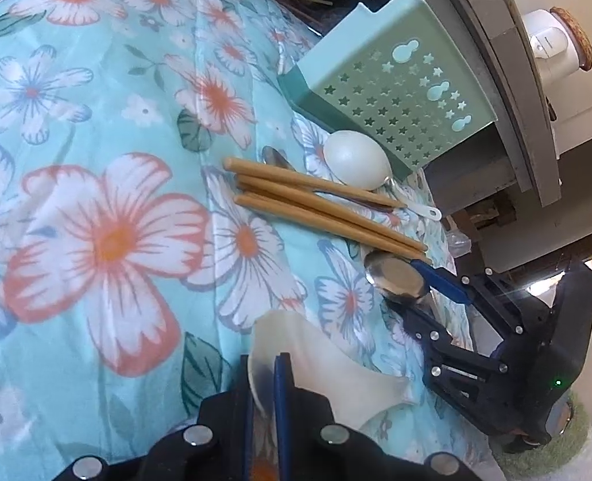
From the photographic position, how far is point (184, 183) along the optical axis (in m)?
0.133

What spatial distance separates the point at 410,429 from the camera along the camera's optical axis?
7.85 inches

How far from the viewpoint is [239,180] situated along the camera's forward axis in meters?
0.166

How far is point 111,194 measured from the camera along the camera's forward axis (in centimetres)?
10.6

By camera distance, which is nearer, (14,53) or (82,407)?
(82,407)

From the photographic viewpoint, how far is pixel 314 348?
14.3cm

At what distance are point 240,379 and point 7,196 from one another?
3.71 inches

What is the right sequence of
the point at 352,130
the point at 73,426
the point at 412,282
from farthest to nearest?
the point at 352,130
the point at 412,282
the point at 73,426

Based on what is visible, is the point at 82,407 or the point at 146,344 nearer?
the point at 82,407

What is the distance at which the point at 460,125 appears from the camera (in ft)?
1.071

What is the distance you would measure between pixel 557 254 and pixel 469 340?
4683mm

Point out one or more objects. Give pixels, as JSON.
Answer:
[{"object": "white ceramic spoon", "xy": [327, 372]}]

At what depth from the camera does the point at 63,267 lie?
0.084 metres

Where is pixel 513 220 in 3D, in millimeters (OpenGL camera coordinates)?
(2949, 350, -4145)

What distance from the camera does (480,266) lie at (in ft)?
13.323

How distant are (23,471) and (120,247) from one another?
0.072 m

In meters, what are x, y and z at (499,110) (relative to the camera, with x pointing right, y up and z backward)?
(0.402, 0.263, -0.577)

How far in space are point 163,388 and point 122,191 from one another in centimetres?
6.7
